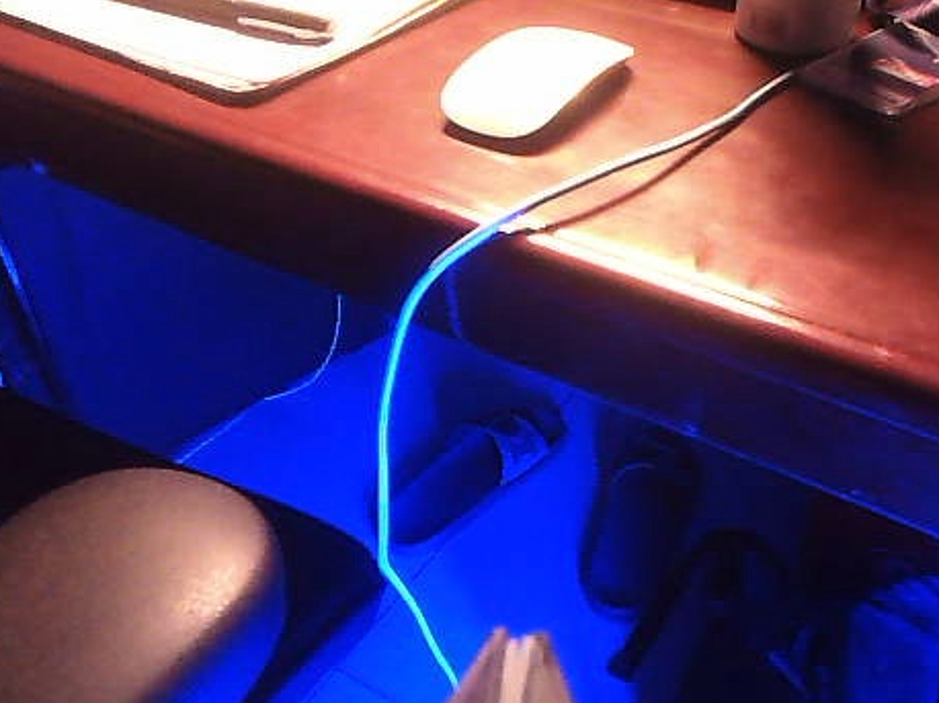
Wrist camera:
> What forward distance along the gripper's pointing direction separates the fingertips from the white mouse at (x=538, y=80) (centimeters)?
Approximately 35.1 centimeters.
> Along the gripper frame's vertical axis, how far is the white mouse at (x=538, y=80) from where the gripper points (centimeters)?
Down by 4.9 centimeters.
